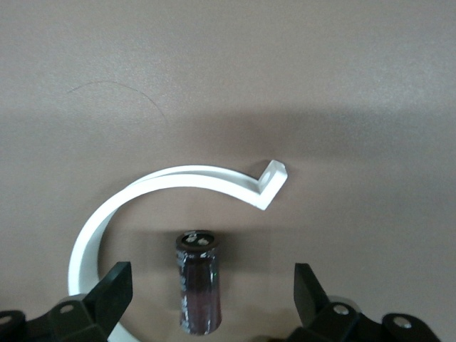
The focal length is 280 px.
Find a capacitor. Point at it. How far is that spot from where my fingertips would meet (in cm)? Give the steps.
Where the fingertips would meet: pixel (212, 278), depth ≈ 16.4 cm
Capacitor: pixel (198, 281), depth ≈ 17.1 cm
Ahead = object depth - fingertip depth = 17.1 - 16.4 = 0.7 cm
Right of the fingertips ≈ -0.9 cm
Down from the fingertips ≈ 0.5 cm
Total distance = √(ahead² + right² + down²) = √(0.7² + (-0.9)² + 0.5²) = 1.2 cm
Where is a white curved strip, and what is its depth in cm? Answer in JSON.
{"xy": [171, 186], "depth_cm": 16.0}
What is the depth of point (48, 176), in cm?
18.4
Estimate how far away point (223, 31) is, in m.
0.164
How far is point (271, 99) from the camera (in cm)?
17.2
